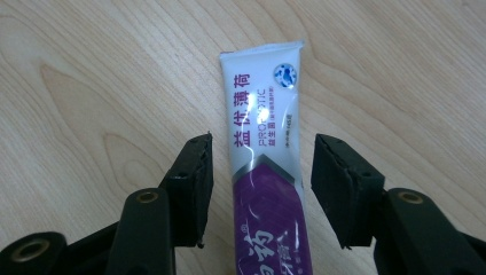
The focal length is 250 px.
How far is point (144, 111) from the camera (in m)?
0.139
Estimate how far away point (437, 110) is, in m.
0.144
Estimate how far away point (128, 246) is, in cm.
5.1
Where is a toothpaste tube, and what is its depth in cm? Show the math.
Position in the image: (266, 166)
Opposite edges: (230, 161), (299, 158)
Span in pixels = √((299 - 230)² + (161 - 158)²) = 69 px
Physical span ≈ 3.3 cm
Distance from the camera = focal length · physical span / span in pixels = 250 · 3.3 / 69 = 12.0 cm
